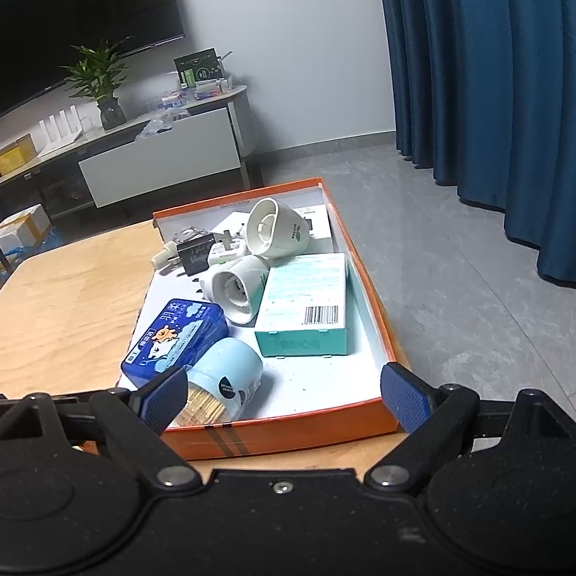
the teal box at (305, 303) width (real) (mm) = 76
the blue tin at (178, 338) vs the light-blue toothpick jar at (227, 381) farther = blue tin
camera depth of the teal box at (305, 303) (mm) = 318
